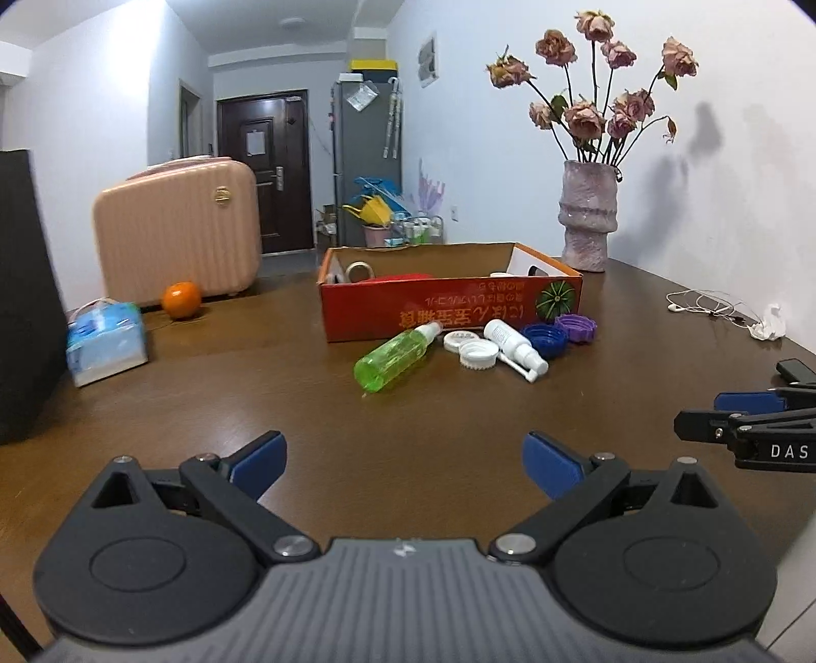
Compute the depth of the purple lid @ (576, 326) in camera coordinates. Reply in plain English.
The purple lid @ (576, 326) lies at roughly 17 inches from the camera.

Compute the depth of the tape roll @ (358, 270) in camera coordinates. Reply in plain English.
The tape roll @ (358, 270) lies at roughly 24 inches from the camera.

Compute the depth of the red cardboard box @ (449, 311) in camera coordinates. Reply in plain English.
The red cardboard box @ (449, 311) lies at roughly 17 inches from the camera.

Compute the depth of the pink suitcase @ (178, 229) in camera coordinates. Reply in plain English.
The pink suitcase @ (178, 229) lies at roughly 21 inches from the camera.

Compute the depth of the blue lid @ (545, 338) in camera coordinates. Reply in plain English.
The blue lid @ (545, 338) lies at roughly 15 inches from the camera.

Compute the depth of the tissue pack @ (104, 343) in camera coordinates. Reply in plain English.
The tissue pack @ (104, 343) lies at roughly 14 inches from the camera.

